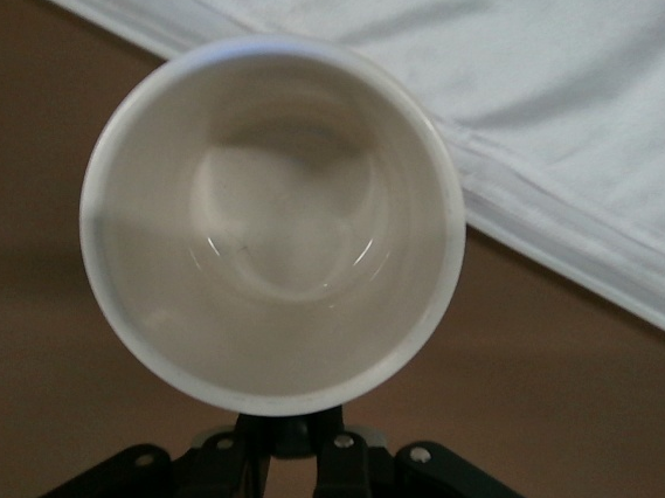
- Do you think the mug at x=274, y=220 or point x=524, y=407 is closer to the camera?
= mug at x=274, y=220
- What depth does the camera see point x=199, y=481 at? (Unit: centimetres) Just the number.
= 9.8
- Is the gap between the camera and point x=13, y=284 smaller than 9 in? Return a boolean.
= false
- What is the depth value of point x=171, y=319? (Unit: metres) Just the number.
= 0.137
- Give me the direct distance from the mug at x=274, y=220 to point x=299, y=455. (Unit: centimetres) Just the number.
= 9.3
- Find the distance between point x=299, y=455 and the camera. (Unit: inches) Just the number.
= 5.4
